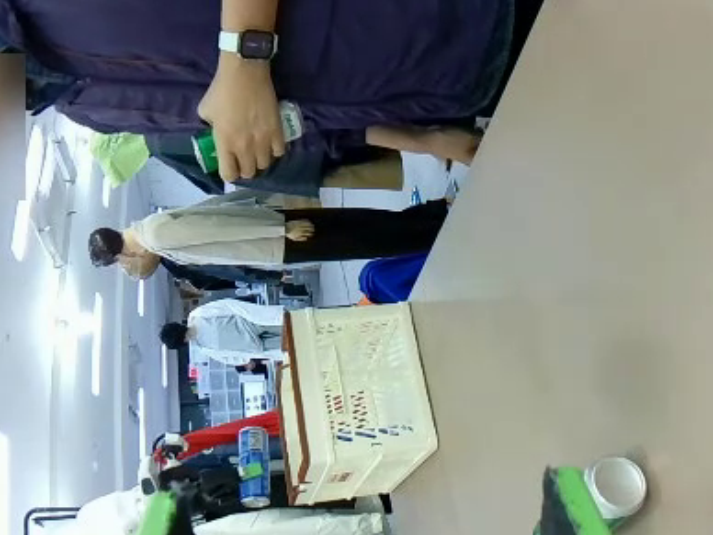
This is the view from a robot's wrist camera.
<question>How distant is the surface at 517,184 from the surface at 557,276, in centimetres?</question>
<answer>12.0 centimetres</answer>
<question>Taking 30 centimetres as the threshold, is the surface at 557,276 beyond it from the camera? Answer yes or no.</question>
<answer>Yes</answer>
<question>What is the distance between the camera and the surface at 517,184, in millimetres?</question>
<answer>665 millimetres</answer>
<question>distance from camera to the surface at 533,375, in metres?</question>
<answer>0.649 metres</answer>
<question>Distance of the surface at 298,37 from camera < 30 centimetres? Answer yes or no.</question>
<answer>No</answer>
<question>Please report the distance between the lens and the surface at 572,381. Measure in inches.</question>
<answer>22.7 inches</answer>
